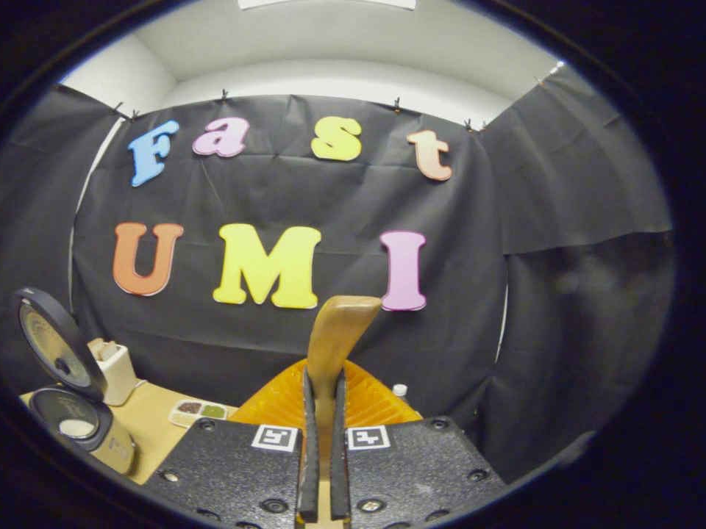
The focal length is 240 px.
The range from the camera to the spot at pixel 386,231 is 78.6 centimeters.
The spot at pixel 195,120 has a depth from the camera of 63.9 centimeters.
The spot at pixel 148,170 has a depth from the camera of 58.3 centimeters.
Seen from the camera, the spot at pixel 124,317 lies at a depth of 50.6 centimeters.
